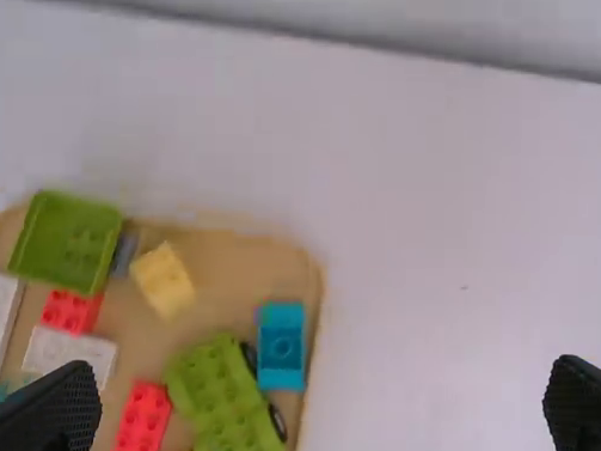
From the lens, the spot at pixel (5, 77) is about 40.5 centimetres away.
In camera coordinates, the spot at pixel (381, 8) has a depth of 37.5 centimetres.
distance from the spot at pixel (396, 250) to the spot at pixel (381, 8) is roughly 19.7 centimetres
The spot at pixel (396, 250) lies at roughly 36.4 centimetres from the camera.
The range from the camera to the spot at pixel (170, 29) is 40.4 centimetres.
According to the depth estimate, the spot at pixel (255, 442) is 32.0 centimetres from the camera.
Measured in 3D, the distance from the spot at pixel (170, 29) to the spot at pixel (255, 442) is 33.8 centimetres.
